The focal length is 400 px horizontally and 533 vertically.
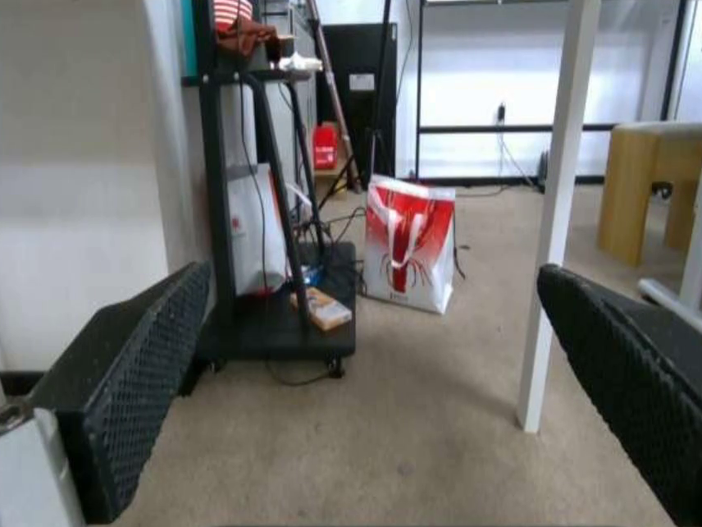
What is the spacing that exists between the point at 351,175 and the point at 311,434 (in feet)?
6.965

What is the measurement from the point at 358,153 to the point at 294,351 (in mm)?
1986

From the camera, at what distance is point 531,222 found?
2.220 m

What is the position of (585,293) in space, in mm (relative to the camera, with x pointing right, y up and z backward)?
(60, -6, -103)

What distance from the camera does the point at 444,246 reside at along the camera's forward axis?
1.285 m

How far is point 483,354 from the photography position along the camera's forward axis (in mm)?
1144

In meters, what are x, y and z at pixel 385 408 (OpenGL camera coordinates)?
(0.080, -0.260, -0.957)

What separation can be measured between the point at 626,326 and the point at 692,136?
6.524 feet

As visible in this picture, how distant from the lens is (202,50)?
0.906 metres

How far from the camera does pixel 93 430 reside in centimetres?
6.5

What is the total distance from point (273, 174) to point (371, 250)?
50.3 cm

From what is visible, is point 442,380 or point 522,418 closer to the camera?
point 522,418

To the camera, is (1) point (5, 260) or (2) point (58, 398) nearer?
(2) point (58, 398)

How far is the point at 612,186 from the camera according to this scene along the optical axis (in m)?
1.782

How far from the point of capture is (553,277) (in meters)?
0.115

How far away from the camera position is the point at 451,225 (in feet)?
4.220

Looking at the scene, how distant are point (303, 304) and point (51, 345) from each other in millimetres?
628

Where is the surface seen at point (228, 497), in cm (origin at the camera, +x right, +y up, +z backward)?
(-23.2, -33.2, -74.8)

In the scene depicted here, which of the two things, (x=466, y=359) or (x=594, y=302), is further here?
(x=466, y=359)

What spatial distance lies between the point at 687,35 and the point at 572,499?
9.126 ft

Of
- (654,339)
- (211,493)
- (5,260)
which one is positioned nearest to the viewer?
(654,339)

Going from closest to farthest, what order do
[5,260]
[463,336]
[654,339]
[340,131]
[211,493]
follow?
[654,339], [211,493], [5,260], [463,336], [340,131]

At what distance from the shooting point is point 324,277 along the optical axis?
1353 mm
